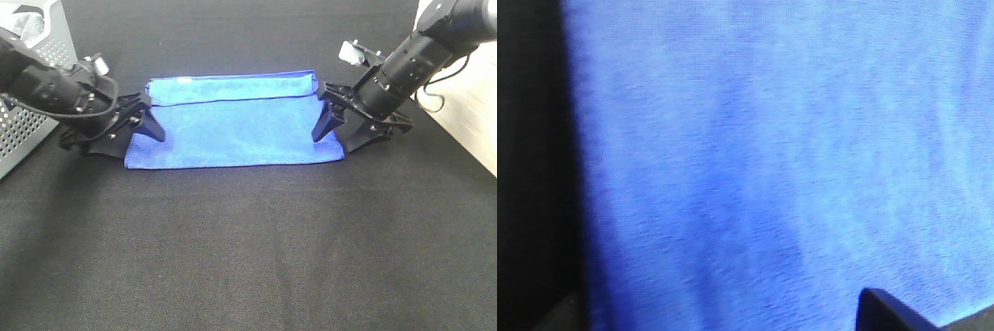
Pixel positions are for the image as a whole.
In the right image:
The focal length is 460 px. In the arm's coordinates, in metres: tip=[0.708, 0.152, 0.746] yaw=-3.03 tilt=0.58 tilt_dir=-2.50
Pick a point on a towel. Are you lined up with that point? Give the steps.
Towel: pixel (796, 185)
Going straight down, the gripper lands at: (695, 308)
Error right in the image: about 0.042 m
Error up in the image: about 0.036 m
Image right, in the arm's axes = (cos(yaw), sin(yaw)) = (cos(-3.03), sin(-3.03)) = (-0.994, -0.111)
Image up, in the arm's axes = (-sin(yaw), cos(yaw)) = (0.111, -0.994)
Move = error right * image right + error up * image up = 0.042 * (-0.994, -0.111) + 0.036 * (0.111, -0.994) = (-0.038, -0.040) m
Target = tip + move = (0.708, 0.152) + (-0.038, -0.040) = (0.670, 0.112) m
Length of the move = sqrt((-0.038)^2 + (-0.040)^2) = 0.055 m
Lined up (within 0.02 m)? 0.055 >= 0.02, so no
